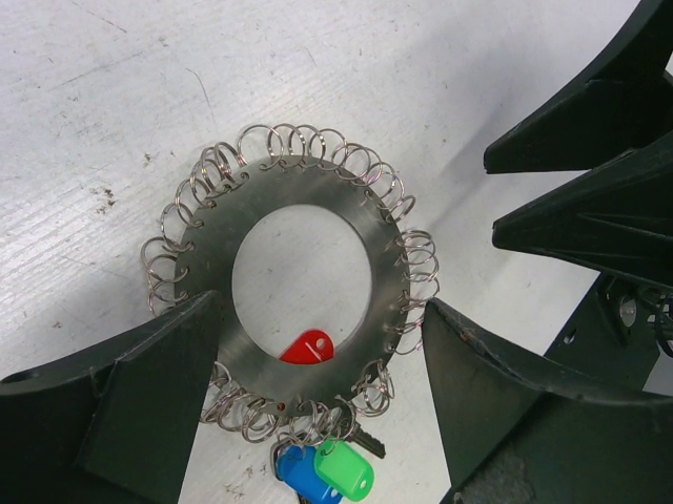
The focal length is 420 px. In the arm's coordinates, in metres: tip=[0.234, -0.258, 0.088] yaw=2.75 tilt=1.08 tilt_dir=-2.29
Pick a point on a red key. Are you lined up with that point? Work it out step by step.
Red key: pixel (313, 347)
Going straight down, the gripper lands at: (253, 301)
Offset right in the image: about 0.035 m
Offset up in the image: about -0.024 m
Image right, in the arm's axes = (cos(yaw), sin(yaw)) = (cos(2.75), sin(2.75)) = (-0.924, 0.382)
Image up, in the arm's axes = (-sin(yaw), cos(yaw)) = (-0.382, -0.924)
Move = offset right * image right + offset up * image up = 0.035 * (-0.924, 0.382) + (-0.024) * (-0.382, -0.924) = (-0.023, 0.036) m
Goal = tip + move = (0.234, -0.258) + (-0.023, 0.036) = (0.211, -0.222) m
Distance to move = sqrt((-0.023)^2 + 0.036^2) = 0.043 m
Lined up (within 0.02 m)? 0.043 >= 0.02, so no
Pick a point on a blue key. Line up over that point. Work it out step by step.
Blue key: pixel (296, 469)
Going straight down, the gripper lands at: (253, 301)
Offset right in the image: about 0.024 m
Offset up in the image: about -0.087 m
Image right, in the arm's axes = (cos(yaw), sin(yaw)) = (cos(2.75), sin(2.75)) = (-0.924, 0.382)
Image up, in the arm's axes = (-sin(yaw), cos(yaw)) = (-0.382, -0.924)
Move = offset right * image right + offset up * image up = 0.024 * (-0.924, 0.382) + (-0.087) * (-0.382, -0.924) = (0.011, 0.090) m
Goal = tip + move = (0.234, -0.258) + (0.011, 0.090) = (0.245, -0.168) m
Distance to move = sqrt(0.011^2 + 0.090^2) = 0.091 m
Lined up before the move (within 0.02 m)? 0.091 >= 0.02, so no
